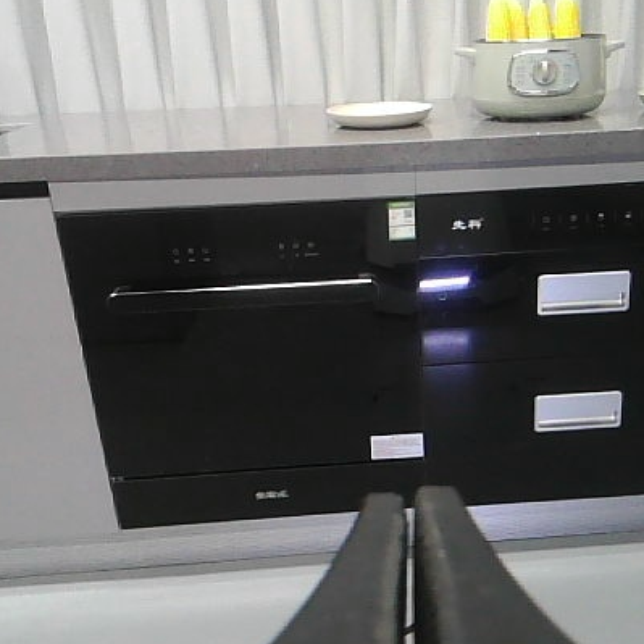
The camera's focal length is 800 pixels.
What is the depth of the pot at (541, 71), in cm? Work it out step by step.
Physical size ≈ 12.5 cm
Edges: (539, 40), (544, 117)
Apparent size = √((544 - 539)² + (117 - 40)²) = 77 px
Depth = focal length × physical size / apparent size = 800 × 12.5 / 77 = 129.9 cm
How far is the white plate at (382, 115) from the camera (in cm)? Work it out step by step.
Physical size ≈ 17.4 cm
Edges: (328, 115), (426, 115)
Apparent size = 426 - 328 = 98 px
Depth = focal length × physical size / apparent size = 800 × 17.4 / 98 = 142.0 cm
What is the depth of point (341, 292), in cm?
134.8
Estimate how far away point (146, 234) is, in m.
1.306
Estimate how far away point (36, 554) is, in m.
1.534
